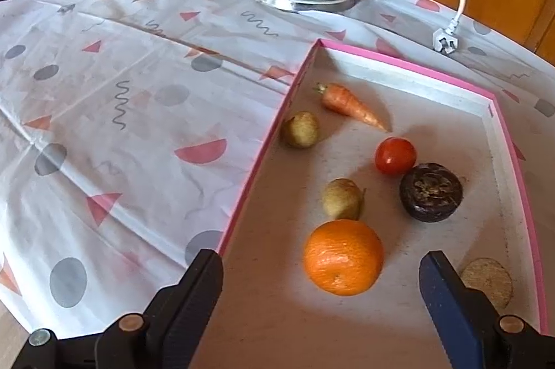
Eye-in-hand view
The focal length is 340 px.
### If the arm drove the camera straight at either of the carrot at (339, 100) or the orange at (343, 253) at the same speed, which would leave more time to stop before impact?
the carrot

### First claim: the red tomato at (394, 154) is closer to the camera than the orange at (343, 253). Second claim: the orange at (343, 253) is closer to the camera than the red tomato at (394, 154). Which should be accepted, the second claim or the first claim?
the second claim

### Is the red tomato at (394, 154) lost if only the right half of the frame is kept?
no

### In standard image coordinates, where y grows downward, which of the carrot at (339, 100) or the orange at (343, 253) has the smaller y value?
the carrot

